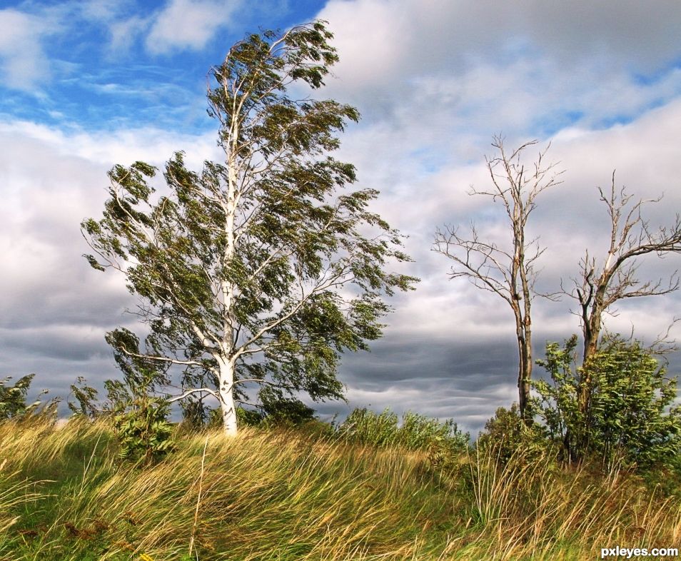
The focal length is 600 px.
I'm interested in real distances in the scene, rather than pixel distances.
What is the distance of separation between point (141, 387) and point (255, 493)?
11.9 ft

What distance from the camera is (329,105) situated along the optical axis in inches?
751

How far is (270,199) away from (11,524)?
45.2 feet

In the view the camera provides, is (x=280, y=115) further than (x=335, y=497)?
Yes

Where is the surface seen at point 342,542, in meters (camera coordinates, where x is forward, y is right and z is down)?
(6.30, 0.02, 2.73)

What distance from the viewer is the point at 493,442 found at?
40.7 ft

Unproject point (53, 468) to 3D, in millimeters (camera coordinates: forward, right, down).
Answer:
(7969, -3788, 2480)

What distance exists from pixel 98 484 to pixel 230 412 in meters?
9.76

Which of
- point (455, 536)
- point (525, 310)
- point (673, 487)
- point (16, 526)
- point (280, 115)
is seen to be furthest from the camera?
point (280, 115)

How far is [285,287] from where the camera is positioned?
17672 millimetres

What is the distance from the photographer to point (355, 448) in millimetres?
12805

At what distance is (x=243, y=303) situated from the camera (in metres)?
17.3

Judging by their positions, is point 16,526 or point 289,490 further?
point 289,490

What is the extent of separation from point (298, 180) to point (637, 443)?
11472 millimetres

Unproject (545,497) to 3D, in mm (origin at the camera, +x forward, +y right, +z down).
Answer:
(8234, 2786, 2952)

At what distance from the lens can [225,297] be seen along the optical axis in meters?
17.3

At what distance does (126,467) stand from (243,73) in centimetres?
1451

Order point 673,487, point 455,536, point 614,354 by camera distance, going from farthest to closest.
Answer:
point 614,354, point 673,487, point 455,536

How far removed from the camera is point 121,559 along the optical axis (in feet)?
17.2

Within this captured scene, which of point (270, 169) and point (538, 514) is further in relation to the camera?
point (270, 169)

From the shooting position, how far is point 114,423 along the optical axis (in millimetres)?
8508

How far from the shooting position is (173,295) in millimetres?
17031

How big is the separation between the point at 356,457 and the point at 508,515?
3784mm
